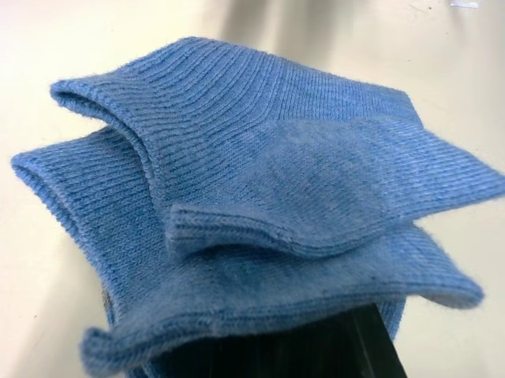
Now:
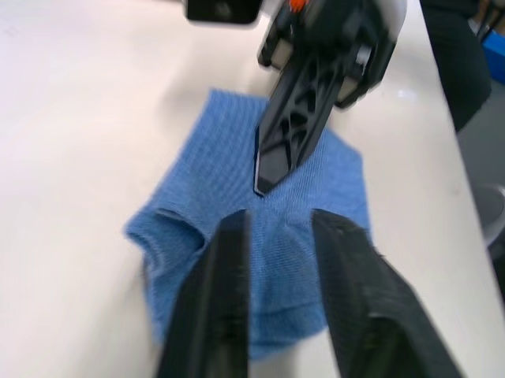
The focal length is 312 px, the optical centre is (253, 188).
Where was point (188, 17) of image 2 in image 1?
out of view
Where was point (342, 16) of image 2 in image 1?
out of view
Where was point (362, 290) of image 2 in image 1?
on the gripper
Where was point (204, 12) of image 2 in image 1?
out of view
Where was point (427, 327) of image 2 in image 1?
on the gripper
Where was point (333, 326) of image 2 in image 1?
on the gripper
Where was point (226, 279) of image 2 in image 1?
on the gripper
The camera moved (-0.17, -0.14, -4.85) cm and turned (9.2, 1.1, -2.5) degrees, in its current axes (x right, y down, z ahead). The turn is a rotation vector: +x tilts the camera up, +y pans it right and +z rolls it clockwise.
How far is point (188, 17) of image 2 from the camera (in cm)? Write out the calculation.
Match in image 1: out of view, so can't triangulate
Depth: about 17.2 cm
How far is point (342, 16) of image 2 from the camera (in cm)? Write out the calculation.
Match in image 1: out of view, so can't triangulate
Depth: about 14.0 cm
